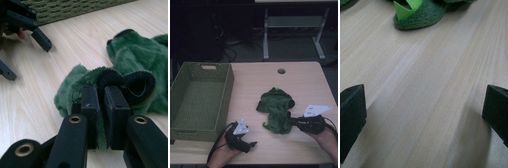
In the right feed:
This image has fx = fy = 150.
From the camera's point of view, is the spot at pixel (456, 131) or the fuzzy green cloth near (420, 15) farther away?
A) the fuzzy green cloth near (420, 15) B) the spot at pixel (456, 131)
A
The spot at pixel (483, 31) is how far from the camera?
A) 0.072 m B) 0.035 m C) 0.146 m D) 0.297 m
C
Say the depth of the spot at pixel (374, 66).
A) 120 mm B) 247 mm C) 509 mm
A
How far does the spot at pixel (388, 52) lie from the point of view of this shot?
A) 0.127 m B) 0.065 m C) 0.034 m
A
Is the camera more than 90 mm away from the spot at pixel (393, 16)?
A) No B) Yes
B
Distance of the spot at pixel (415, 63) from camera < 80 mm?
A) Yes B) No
B
